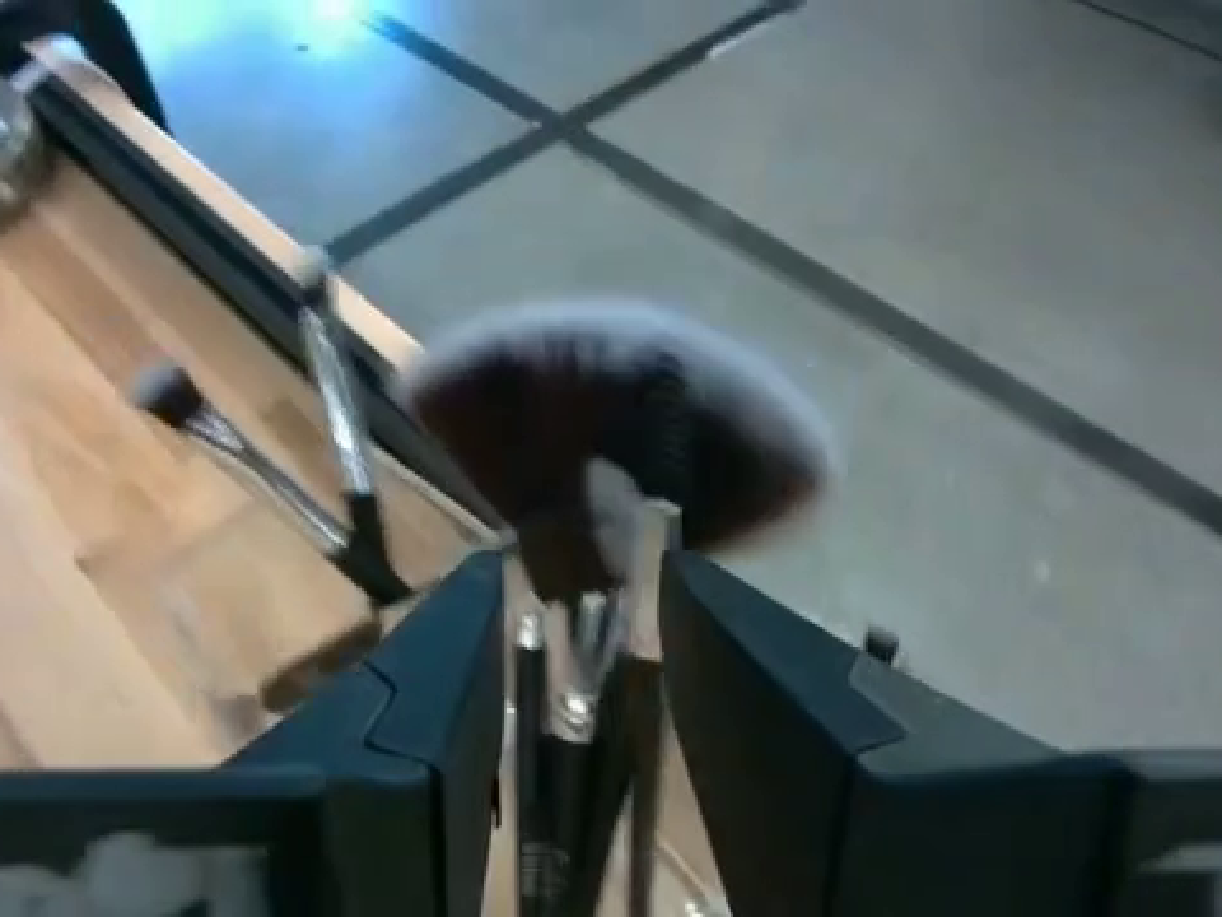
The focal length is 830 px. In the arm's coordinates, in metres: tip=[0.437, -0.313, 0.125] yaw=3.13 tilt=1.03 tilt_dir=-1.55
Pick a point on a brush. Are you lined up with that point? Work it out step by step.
Brush: at (632, 434)
Spot straight below the gripper: (585, 743)
Gap right in the picture: about 0.008 m
Gap up in the picture: about 0.031 m
Picture right, in the arm's axes = (cos(yaw), sin(yaw)) = (cos(3.13), sin(3.13)) = (-1.000, 0.012)
Picture up, in the arm's axes = (-sin(yaw), cos(yaw)) = (-0.012, -1.000)
Move = gap right * picture right + gap up * picture up = 0.008 * (-1.000, 0.012) + 0.031 * (-0.012, -1.000) = (-0.008, -0.031) m
Target = tip + move = (0.437, -0.313) + (-0.008, -0.031) = (0.429, -0.344) m
Length of the move = sqrt((-0.008)^2 + (-0.031)^2) = 0.032 m
Lined up (within 0.02 m)? 0.032 >= 0.02, so no
